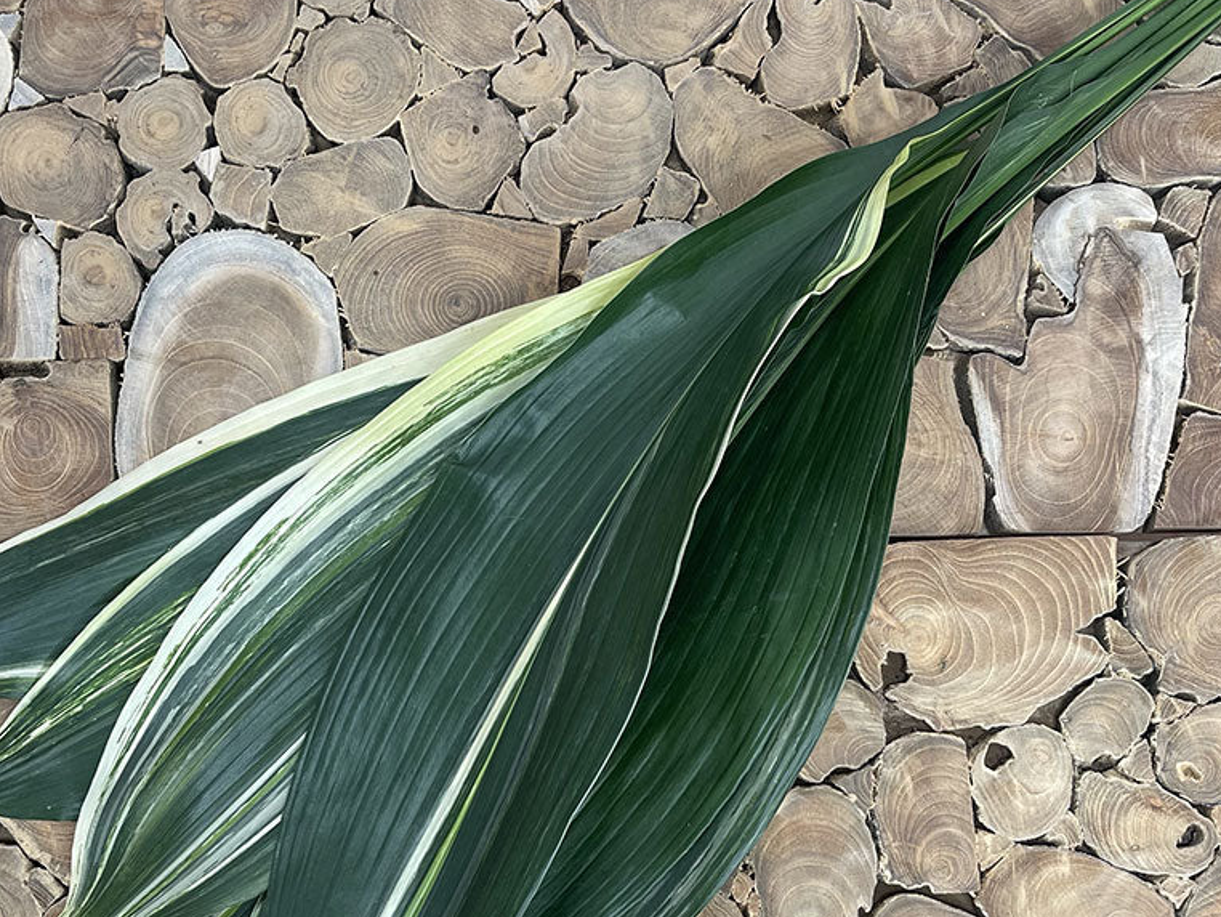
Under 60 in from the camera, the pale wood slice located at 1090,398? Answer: Yes.
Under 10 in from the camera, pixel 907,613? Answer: No.
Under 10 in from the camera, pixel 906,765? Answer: No.
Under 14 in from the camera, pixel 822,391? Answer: No.
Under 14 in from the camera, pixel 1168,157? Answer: No.
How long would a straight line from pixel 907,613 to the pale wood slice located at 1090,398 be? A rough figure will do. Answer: Approximately 4 in.
